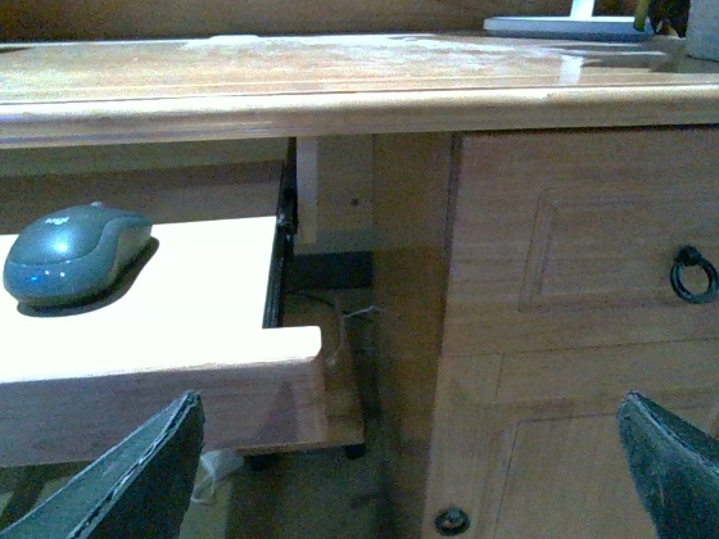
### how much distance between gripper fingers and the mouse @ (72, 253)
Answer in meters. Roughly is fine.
0.22

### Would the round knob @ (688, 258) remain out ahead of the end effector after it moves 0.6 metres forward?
no

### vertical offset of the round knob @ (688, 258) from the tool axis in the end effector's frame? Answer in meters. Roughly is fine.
down: 0.10

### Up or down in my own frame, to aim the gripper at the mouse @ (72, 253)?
down

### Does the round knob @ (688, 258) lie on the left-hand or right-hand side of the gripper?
right

